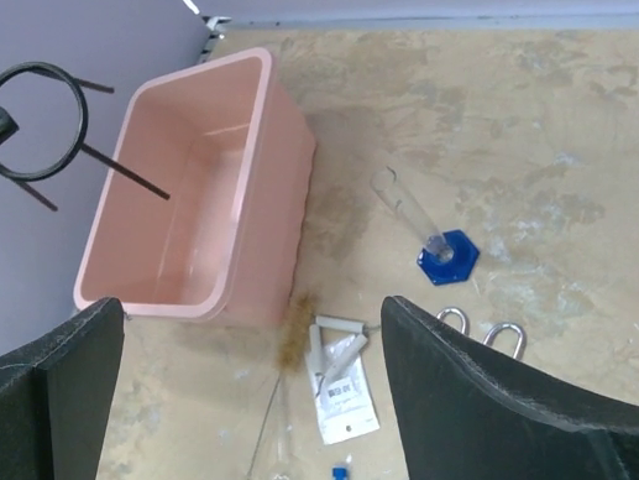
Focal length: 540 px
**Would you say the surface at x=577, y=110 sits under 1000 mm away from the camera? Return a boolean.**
True

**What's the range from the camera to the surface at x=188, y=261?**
686 mm

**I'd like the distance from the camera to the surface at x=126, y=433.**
636 mm

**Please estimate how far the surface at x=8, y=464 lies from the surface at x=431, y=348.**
79 mm

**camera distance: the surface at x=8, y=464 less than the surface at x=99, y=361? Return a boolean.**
True

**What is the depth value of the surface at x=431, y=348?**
111 mm

